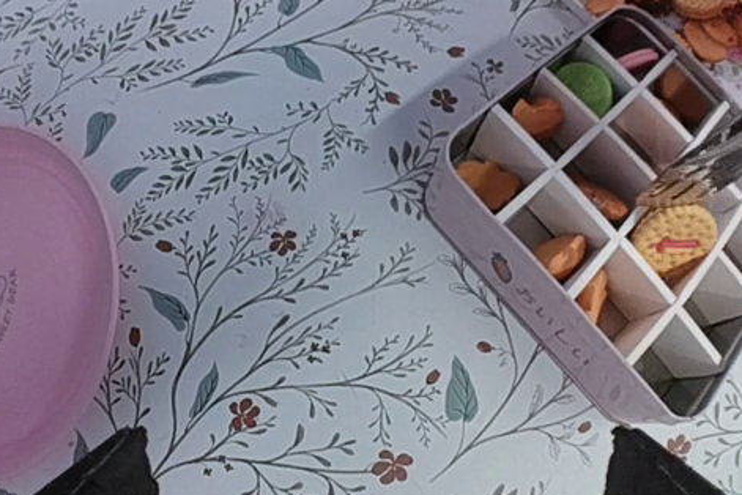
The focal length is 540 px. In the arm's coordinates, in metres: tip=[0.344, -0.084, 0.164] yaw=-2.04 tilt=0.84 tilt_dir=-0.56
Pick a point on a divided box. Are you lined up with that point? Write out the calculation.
Divided box: pixel (695, 342)
Spot straight below the gripper: (347, 430)
Error right in the picture ≈ 0.165 m
Error up in the picture ≈ 0.031 m
Picture right, in the arm's axes = (cos(yaw), sin(yaw)) = (cos(-2.04), sin(-2.04)) = (-0.452, -0.892)
Picture up, in the arm's axes = (-sin(yaw), cos(yaw)) = (0.892, -0.452)
Move = error right × picture right + error up × picture up = 0.165 × (-0.452, -0.892) + 0.031 × (0.892, -0.452) = (-0.047, -0.161) m
Target = tip + move = (0.344, -0.084) + (-0.047, -0.161) = (0.297, -0.245) m
Length of the move = √((-0.047)² + (-0.161)²) = 0.168 m
Lined up (within 0.02 m)? 0.168 ≥ 0.02, so no
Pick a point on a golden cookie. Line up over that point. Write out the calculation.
Golden cookie: pixel (671, 237)
Spot straight below the gripper: (347, 430)
Error right in the picture ≈ 0.156 m
Error up in the picture ≈ 0.084 m
Picture right, in the arm's axes = (cos(yaw), sin(yaw)) = (cos(-2.04), sin(-2.04)) = (-0.452, -0.892)
Picture up, in the arm's axes = (-sin(yaw), cos(yaw)) = (0.892, -0.452)
Move = error right × picture right + error up × picture up = 0.156 × (-0.452, -0.892) + 0.084 × (0.892, -0.452) = (0.004, -0.177) m
Target = tip + move = (0.344, -0.084) + (0.004, -0.177) = (0.348, -0.261) m
Length of the move = √(0.004² + (-0.177)²) = 0.177 m
Already lined up (within 0.02 m)? 0.177 ≥ 0.02, so no
